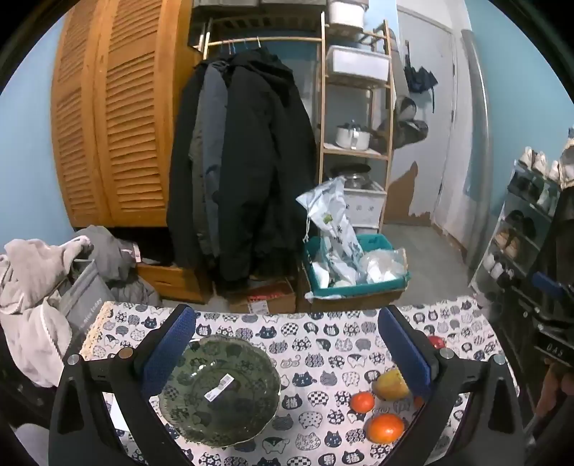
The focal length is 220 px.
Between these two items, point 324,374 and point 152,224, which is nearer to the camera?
point 324,374

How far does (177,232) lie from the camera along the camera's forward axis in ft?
2.229

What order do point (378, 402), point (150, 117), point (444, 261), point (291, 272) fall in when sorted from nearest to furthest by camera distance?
point (378, 402)
point (150, 117)
point (291, 272)
point (444, 261)

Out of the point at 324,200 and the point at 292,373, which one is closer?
the point at 292,373

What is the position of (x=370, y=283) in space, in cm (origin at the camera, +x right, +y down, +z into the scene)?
(28.0, 13.7, 67.6)

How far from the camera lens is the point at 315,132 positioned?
98.7 centimetres

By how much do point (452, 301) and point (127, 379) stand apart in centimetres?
74.8

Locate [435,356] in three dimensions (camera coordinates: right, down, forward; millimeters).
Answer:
(58, 44, 62)

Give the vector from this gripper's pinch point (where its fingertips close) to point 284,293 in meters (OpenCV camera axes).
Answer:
(-0.002, 0.178, 0.756)

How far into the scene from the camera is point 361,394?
0.323m

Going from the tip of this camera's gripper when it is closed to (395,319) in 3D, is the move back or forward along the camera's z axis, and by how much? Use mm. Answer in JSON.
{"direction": "back", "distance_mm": 41}

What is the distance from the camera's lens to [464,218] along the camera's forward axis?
1.402 metres

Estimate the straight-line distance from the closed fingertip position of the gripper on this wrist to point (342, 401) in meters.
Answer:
0.363

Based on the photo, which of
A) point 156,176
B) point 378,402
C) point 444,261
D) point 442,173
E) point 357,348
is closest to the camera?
point 378,402

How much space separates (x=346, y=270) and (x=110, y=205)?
0.979 meters

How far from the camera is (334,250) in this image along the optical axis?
706 mm

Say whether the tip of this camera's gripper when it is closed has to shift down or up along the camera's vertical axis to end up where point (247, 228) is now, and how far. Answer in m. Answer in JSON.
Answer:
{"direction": "up", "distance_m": 0.075}

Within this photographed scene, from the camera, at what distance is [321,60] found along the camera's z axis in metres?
0.645

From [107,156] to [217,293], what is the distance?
0.814m

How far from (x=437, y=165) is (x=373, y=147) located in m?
1.125

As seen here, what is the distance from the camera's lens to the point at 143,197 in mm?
700

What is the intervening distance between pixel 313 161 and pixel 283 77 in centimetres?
34.8

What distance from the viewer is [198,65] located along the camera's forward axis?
0.521m

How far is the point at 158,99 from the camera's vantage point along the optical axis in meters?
0.511

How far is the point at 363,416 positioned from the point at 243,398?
238 millimetres

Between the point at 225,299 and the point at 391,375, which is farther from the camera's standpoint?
the point at 225,299

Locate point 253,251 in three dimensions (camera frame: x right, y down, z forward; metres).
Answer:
(-0.117, 0.035, 0.798)
